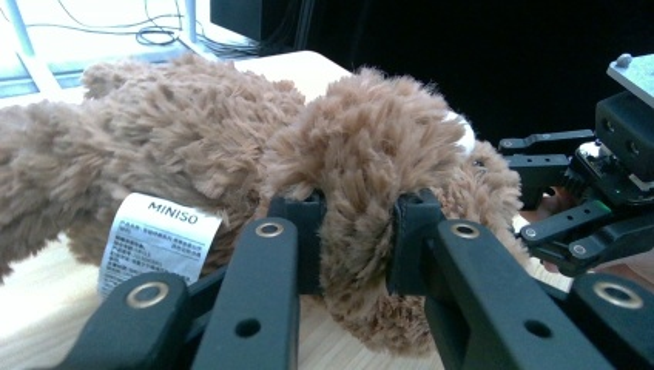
Prompt: Which sits further from the lens, the surface at <415, 108> or the surface at <559, 269>? Use a full sentence.
Response: Between the surface at <559, 269> and the surface at <415, 108>, the greater distance from the camera belongs to the surface at <559, 269>.

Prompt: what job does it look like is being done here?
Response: gripping or handling a plush toy

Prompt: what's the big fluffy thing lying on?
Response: a light wood-look tabletop

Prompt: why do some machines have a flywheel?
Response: it stores spinning energy and helps keep the machine's speed steady.

Prompt: Report the point-to-point distance between the surface at <102, 150> and the white sewn-in tag seen at <159, 239>. (in cm) No need to be exact. Use a full sentence.
Response: Between the surface at <102, 150> and the white sewn-in tag seen at <159, 239>, the distance is 4 cm.

Prompt: What distance separates the surface at <161, 236> from the camera in cm? No need to be exact. Use a full sentence.
Response: The surface at <161, 236> has a depth from the camera of 11 cm.

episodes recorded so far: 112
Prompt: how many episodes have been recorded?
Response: 112 episodes

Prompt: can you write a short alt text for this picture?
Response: black gripper jaws closed around part of a fluffy brown plush toy, with another black gripper off to the right.

Prompt: Can you see whether the surface at <73, 279> or the white sewn-in tag seen at <159, 239> is farther from the camera? Use a full sentence.
Response: Comparing how far the surface at <73, 279> and the white sewn-in tag seen at <159, 239> are from the camera, the farther is the surface at <73, 279>.

